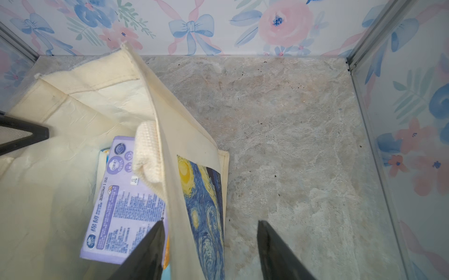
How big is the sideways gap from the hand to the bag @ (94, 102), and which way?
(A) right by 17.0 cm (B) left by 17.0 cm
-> (B)
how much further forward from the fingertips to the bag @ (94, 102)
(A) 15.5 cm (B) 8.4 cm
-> (A)
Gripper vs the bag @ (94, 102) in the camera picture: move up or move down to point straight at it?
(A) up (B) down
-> (A)
